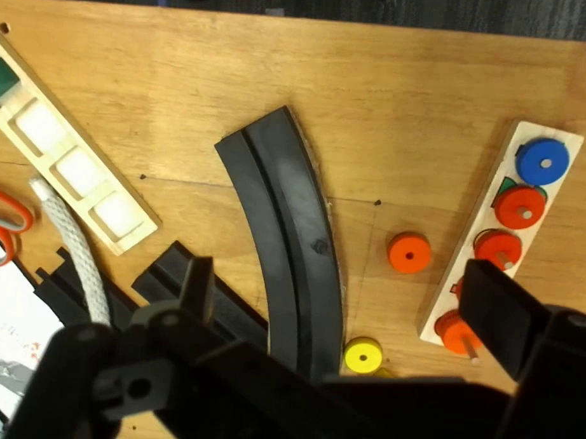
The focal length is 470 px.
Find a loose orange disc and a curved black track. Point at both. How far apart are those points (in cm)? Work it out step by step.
Loose orange disc: pixel (408, 253), depth ≈ 42.3 cm
Curved black track: pixel (288, 236), depth ≈ 39.3 cm
Difference in the image plane ≈ 11.3 cm
Depth difference = 42.3 − 39.3 = 3.0 cm
Total distance = √(difference in the image plane² + depth difference²) = √(11.3² + 3.0²) = 11.7 cm
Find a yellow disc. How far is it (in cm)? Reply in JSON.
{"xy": [362, 354], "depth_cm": 46.0}
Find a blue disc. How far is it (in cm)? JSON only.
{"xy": [542, 162], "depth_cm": 36.3}
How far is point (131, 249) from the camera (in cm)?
45.5
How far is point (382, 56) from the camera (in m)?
0.37
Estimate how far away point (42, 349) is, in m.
0.50
